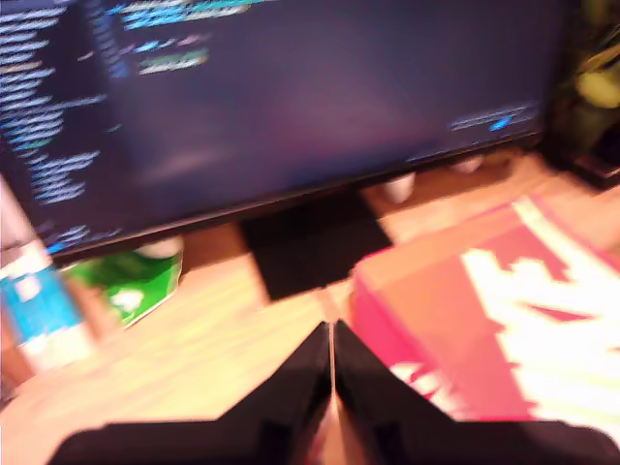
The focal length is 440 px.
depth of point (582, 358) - 333 mm.
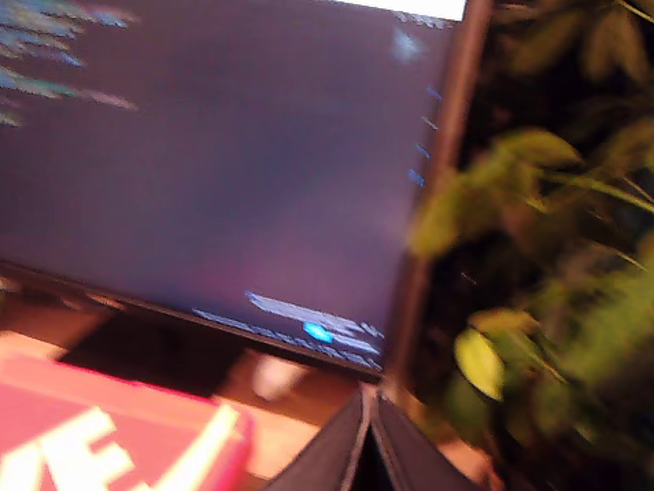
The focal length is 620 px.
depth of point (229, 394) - 670 mm.
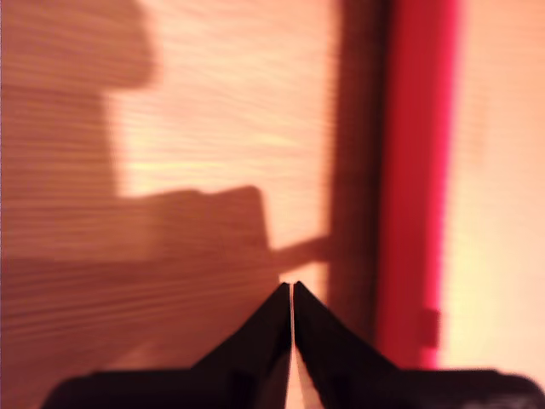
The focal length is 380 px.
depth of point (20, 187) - 108 mm.
